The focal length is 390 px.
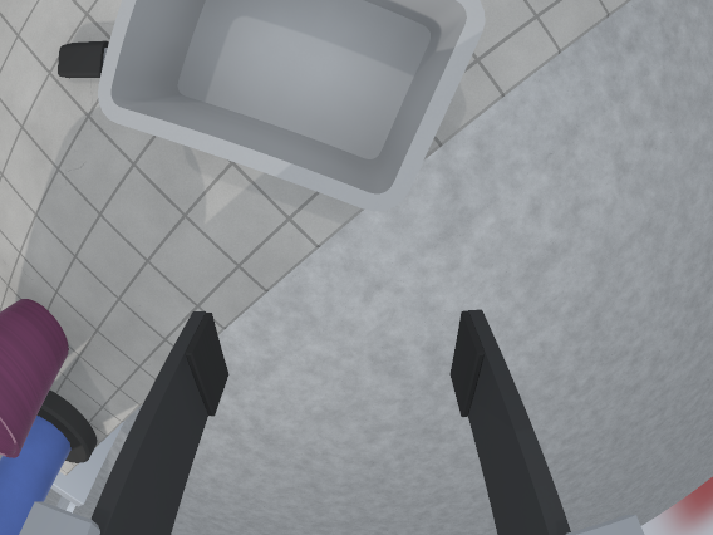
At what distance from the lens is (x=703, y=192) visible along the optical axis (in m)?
0.987

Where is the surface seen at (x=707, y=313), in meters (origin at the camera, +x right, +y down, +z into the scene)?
(1.596, 0.215, 1.240)

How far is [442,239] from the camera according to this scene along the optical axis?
1.072m

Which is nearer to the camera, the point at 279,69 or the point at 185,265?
the point at 279,69

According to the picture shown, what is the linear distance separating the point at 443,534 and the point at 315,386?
1563 mm

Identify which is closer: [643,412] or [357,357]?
[357,357]

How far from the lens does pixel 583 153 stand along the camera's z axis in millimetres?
950

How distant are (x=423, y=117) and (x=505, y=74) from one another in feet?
0.259

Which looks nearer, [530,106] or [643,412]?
[530,106]

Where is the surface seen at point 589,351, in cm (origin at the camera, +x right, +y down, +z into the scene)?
(90.2, 32.6, 128.9)

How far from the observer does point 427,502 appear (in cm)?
175.3

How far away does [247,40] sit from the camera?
14.4 cm

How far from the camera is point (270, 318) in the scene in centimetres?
119.0

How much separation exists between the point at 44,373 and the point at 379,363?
1.154 meters

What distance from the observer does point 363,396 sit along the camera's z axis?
1.352m

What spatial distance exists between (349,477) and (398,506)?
0.409m

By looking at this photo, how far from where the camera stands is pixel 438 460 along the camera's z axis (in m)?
1.560
